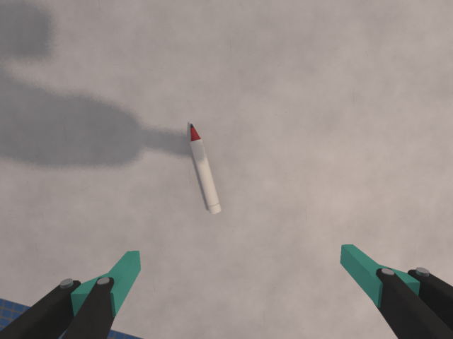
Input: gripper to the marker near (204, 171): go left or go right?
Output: Left
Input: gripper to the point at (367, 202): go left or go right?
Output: Right
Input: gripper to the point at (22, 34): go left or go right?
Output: Left
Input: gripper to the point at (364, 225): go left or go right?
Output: Right
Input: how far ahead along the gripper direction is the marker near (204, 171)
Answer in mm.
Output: 168 millimeters
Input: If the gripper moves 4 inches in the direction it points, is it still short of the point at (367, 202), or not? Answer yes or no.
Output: Yes
